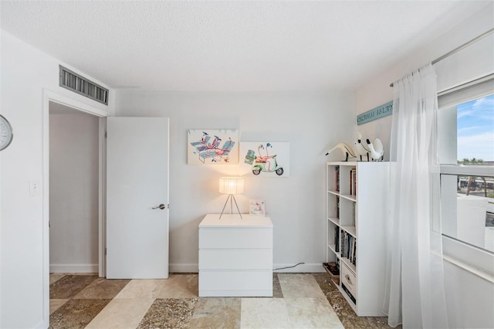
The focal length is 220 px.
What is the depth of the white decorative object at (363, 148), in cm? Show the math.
Opposite edges: (357, 132), (367, 161)
True size ≈ 31.7 cm
Size in the image = √((367 - 357)² + (161 - 132)²) = 31 px
Depth = focal length · true size / size in the image = 220 · 31.7 / 31 = 225.0 cm
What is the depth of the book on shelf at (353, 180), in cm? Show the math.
Opposite edges: (353, 168), (353, 195)
True size ≈ 29.9 cm
Size in the image = 195 - 168 = 27 px
Depth = focal length · true size / size in the image = 220 · 29.9 / 27 = 243.6 cm
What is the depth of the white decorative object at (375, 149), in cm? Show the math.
Opposite edges: (375, 138), (382, 160)
True size ≈ 21.7 cm
Size in the image = √((382 - 375)² + (160 - 138)²) = 23 px
Depth = focal length · true size / size in the image = 220 · 21.7 / 23 = 207.6 cm
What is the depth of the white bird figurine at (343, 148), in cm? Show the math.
Opposite edges: (328, 149), (356, 158)
True size ≈ 33.7 cm
Size in the image = √((356 - 328)² + (158 - 149)²) = 29 px
Depth = focal length · true size / size in the image = 220 · 33.7 / 29 = 255.7 cm
